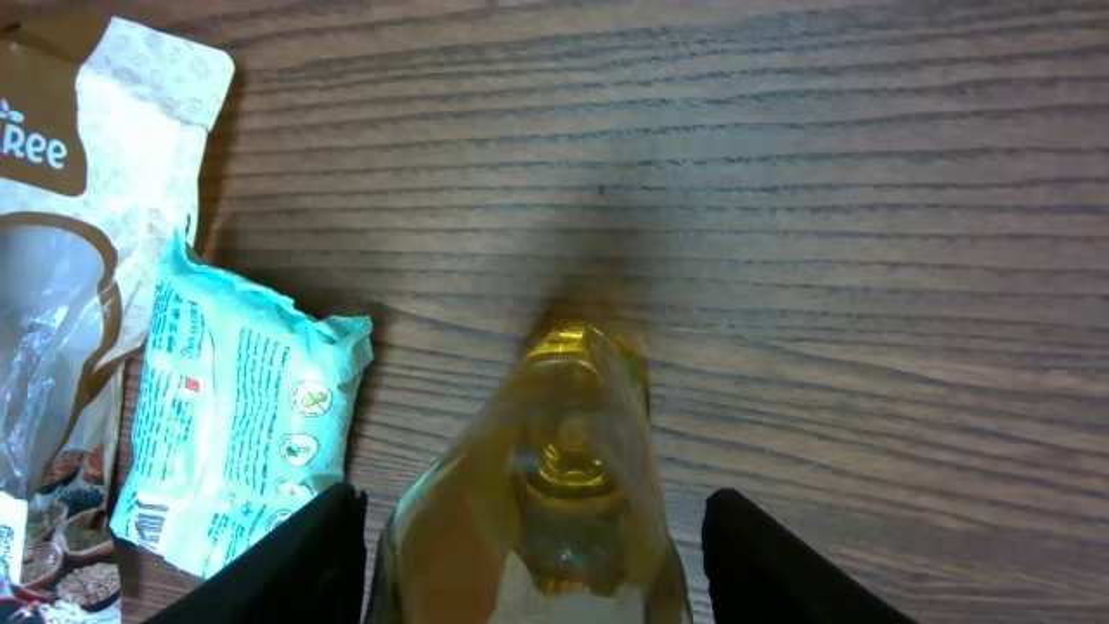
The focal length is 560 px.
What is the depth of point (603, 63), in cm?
18.0
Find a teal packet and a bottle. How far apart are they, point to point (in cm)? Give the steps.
Teal packet: at (252, 366), depth ≈ 17.2 cm
Bottle: at (525, 536), depth ≈ 7.2 cm
Gap in the image plane ≈ 8.9 cm
Depth gap = 17.2 − 7.2 = 10.0 cm
Total distance = √(gap in the image plane² + depth gap²) = √(8.9² + 10.0²) = 13.4 cm
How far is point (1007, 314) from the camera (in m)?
0.174
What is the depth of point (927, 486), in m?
0.182
